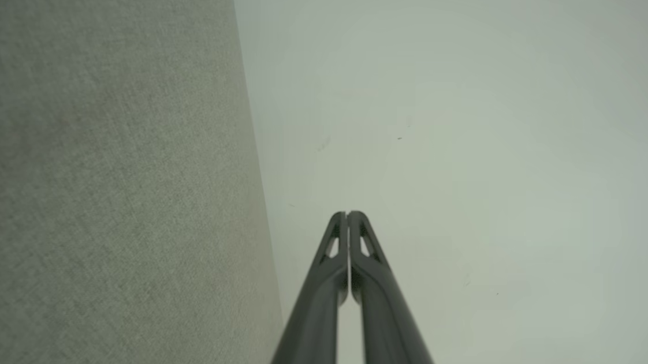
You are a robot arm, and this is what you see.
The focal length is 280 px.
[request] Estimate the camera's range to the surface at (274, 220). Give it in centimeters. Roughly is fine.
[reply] roughly 69 cm
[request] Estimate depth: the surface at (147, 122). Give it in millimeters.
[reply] roughly 165 mm
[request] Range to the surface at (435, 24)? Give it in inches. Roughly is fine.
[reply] roughly 18 in
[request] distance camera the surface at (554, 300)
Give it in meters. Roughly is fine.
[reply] roughly 0.62 m
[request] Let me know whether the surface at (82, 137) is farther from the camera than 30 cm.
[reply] no
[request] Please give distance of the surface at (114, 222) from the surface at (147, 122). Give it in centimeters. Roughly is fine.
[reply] roughly 6 cm
